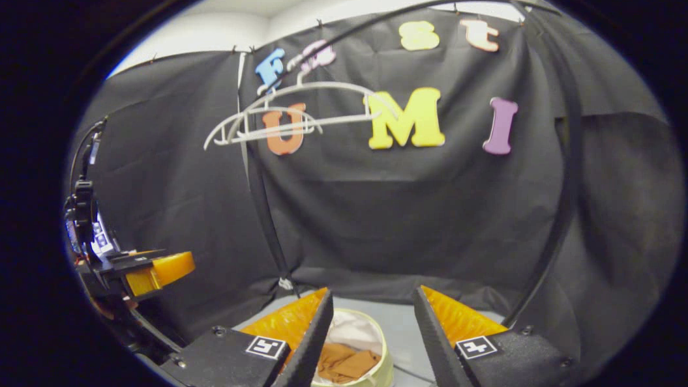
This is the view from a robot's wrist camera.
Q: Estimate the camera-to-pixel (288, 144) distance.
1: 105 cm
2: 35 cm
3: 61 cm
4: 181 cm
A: 1
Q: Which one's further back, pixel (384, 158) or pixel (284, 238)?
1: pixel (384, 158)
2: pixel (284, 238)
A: 2
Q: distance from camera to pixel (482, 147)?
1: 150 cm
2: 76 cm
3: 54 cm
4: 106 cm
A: 2
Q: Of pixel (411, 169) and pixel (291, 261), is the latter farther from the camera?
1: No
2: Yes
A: 2
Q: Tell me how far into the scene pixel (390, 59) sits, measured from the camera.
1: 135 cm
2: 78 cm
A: 2
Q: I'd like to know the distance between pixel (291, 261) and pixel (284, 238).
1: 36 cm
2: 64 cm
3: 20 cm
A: 3
